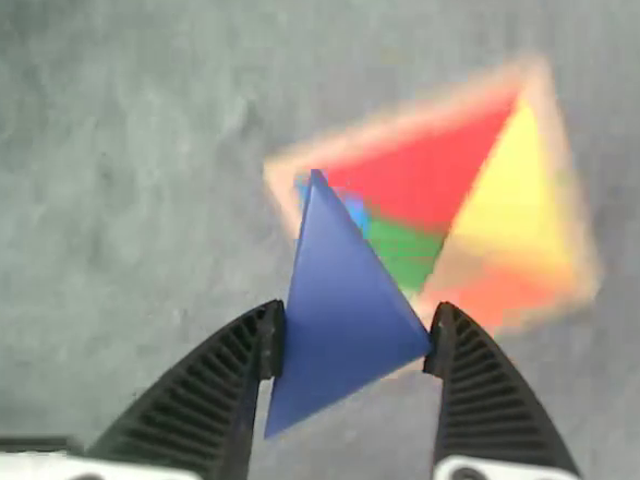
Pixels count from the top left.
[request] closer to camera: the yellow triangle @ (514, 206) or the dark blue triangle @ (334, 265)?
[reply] dark blue triangle
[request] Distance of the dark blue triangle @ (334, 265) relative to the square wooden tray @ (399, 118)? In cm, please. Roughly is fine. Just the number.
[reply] 10
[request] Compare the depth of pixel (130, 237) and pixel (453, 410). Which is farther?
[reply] pixel (130, 237)
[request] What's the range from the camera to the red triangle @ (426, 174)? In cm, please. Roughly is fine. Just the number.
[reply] 20
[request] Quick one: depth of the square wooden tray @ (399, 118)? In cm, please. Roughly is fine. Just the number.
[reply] 20
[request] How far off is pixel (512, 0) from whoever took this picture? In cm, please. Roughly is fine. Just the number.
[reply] 19
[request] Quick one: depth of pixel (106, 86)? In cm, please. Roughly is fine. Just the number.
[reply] 20
